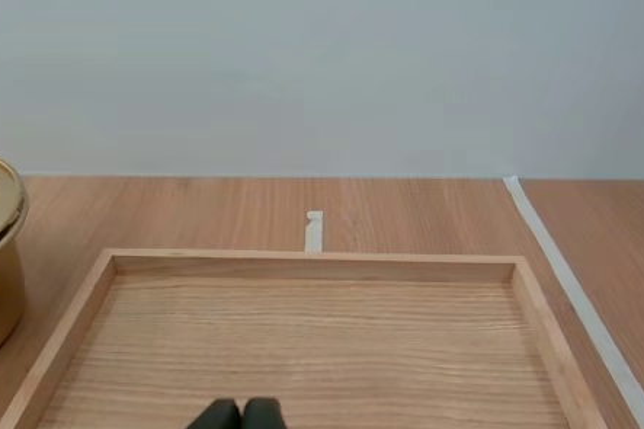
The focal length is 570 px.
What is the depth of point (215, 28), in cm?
41.2
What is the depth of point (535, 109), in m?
0.439
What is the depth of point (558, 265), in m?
0.373
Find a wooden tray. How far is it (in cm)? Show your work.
Location: (425, 378)
Edge pixels: (27, 377), (590, 392)
Size in pixels = sqrt((590 - 27)^2 + (392 - 377)^2) = 563 px
Real size: about 25.9 cm
Depth = focal length * real size / size in pixels = 570 * 25.9 / 563 = 26.2 cm
